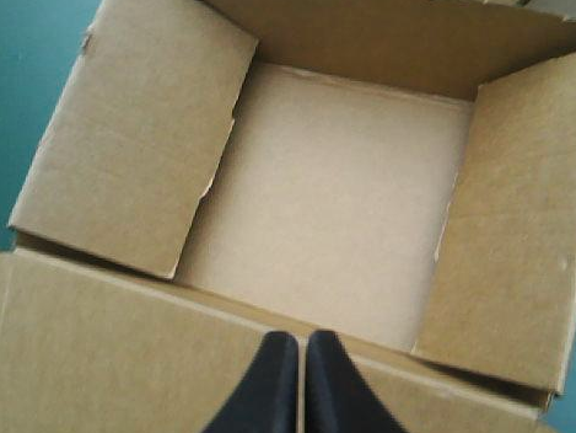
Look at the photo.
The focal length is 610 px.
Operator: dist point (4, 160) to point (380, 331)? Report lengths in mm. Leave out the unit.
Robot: 311
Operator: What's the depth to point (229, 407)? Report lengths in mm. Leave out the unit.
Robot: 89
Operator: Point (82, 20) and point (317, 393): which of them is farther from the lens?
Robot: point (82, 20)
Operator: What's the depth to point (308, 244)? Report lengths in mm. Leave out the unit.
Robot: 374
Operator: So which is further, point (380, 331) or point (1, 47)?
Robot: point (1, 47)
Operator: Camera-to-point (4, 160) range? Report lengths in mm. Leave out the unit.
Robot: 464
